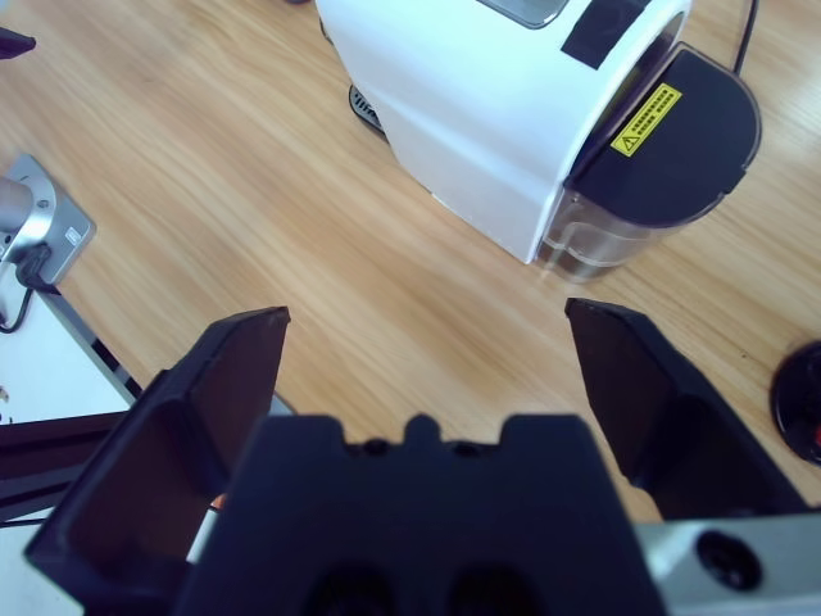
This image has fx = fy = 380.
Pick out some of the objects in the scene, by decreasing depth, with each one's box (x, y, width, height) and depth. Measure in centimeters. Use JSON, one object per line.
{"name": "black round object", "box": [571, 47, 191, 181], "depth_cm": 20.1}
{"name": "white coffee machine", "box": [317, 0, 444, 280], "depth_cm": 18.6}

